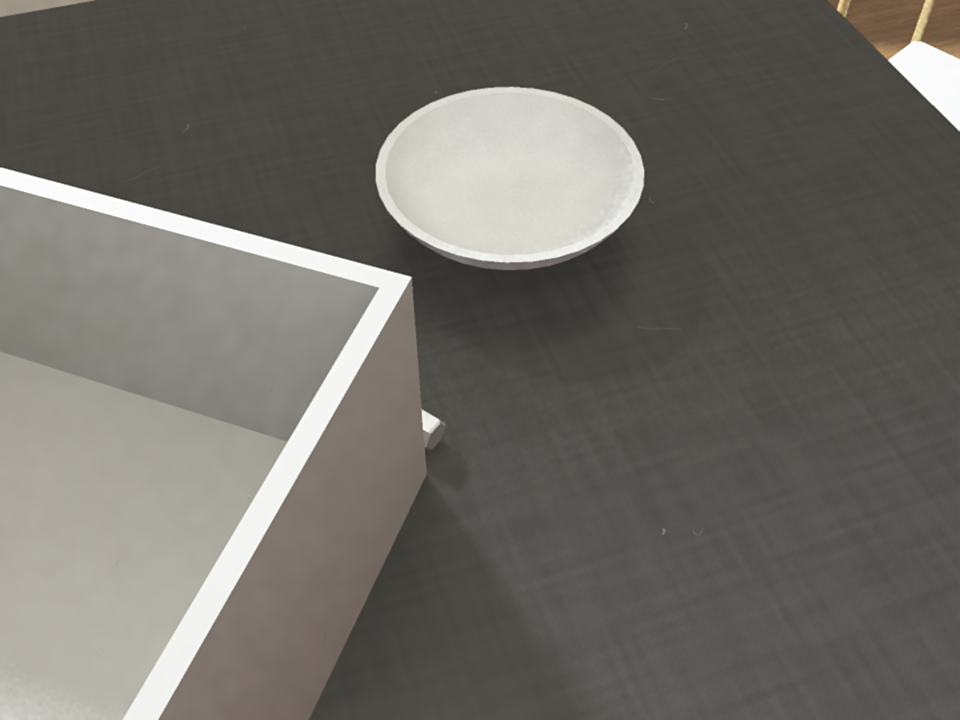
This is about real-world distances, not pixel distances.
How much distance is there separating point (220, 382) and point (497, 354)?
81 mm

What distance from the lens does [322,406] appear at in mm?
201

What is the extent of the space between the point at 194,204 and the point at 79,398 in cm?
8.6

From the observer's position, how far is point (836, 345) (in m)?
0.309

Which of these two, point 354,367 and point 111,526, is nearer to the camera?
point 354,367

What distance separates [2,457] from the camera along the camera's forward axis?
11.07 inches

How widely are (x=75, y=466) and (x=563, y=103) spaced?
7.57 inches

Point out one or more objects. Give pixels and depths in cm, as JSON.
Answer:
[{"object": "bowl", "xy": [509, 177], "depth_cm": 35.2}]

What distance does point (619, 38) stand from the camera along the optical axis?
0.411m

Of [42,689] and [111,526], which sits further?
[111,526]

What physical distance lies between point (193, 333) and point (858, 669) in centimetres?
17.9

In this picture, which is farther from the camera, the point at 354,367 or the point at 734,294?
the point at 734,294

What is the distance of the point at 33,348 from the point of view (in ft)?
0.973

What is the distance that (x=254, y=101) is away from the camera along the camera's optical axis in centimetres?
38.6

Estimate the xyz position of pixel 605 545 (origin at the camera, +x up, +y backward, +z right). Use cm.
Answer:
(-4.7, -26.7, 3.2)

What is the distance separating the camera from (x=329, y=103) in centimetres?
38.5

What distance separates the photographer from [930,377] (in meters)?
0.301

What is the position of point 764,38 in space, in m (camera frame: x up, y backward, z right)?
(0.126, -0.411, 0.111)
